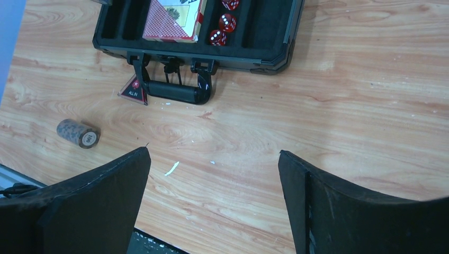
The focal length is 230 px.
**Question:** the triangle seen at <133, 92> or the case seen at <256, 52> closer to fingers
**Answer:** The case

